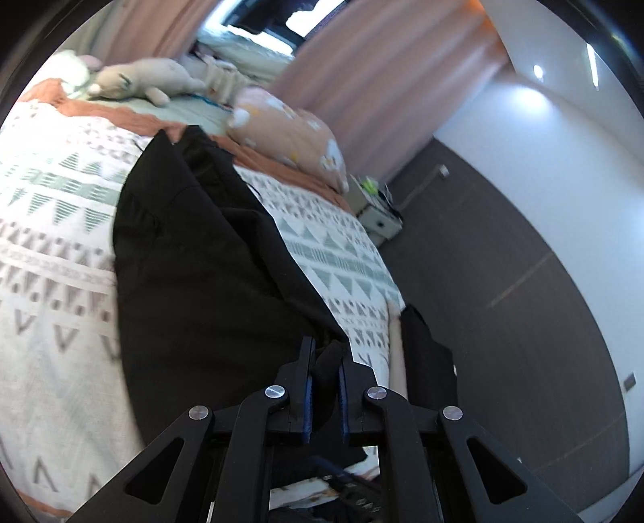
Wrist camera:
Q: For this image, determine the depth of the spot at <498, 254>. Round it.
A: 1.29 meters.
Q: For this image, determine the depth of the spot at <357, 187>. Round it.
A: 1.71 meters.
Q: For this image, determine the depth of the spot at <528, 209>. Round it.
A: 1.16 meters.
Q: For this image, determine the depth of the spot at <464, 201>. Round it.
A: 1.52 meters.
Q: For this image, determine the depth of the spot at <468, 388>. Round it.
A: 1.26 meters.
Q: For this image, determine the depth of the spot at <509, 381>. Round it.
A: 1.07 meters.
